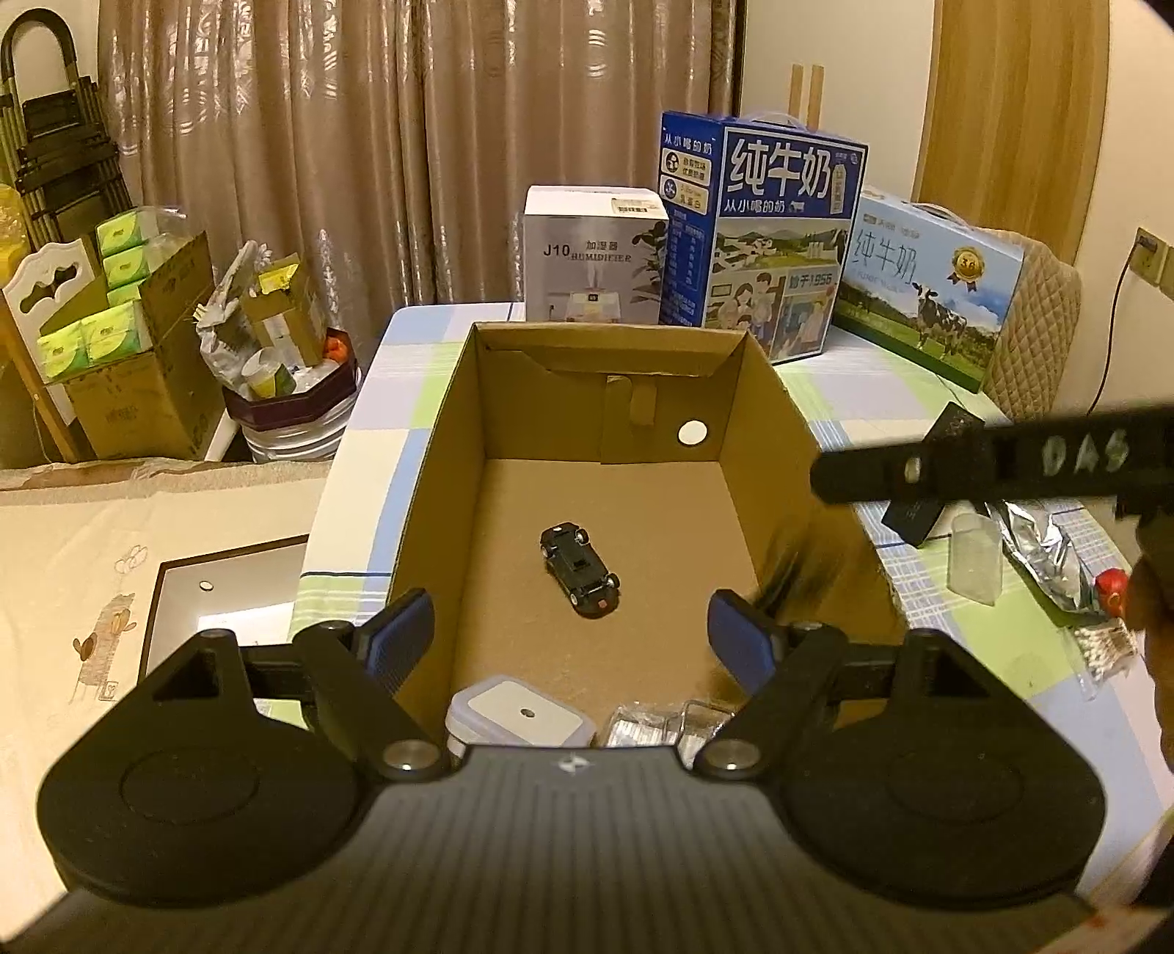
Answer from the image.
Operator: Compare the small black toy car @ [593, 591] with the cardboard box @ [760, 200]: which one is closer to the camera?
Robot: The small black toy car
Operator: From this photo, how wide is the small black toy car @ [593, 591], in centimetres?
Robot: 3.1 centimeters
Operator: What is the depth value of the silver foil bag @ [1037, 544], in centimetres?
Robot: 35.4 centimeters
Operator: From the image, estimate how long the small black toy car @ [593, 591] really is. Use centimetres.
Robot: 7.0 centimeters
